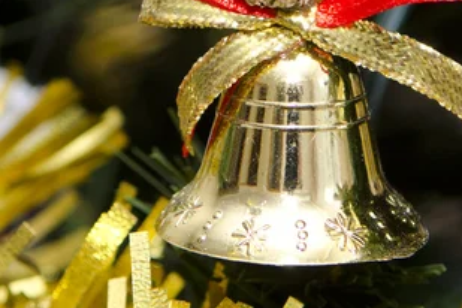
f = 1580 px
How much distance lies between the gold ribbon bow located at x=332, y=41 and the spot at pixel x=142, y=78, point to point (centimeters)? Leave out the unit.
Answer: 13
How far are the golden bell ornament located at x=293, y=174 and the spot at pixel x=450, y=88 from each other (centimeters)? Leave out the unit.
Answer: 3
Guess how far the spot at pixel x=142, y=78 is from the lens. [centimeters] Leave out the unit.
Answer: 41
Let me know the depth of the gold ribbon bow located at x=332, y=41. [centimeters] Leave out the unit.
Answer: 29
What's the camera's distance to the golden bell ornament located at x=293, y=174 (centimeters)? Leave out the unit.
Answer: 29
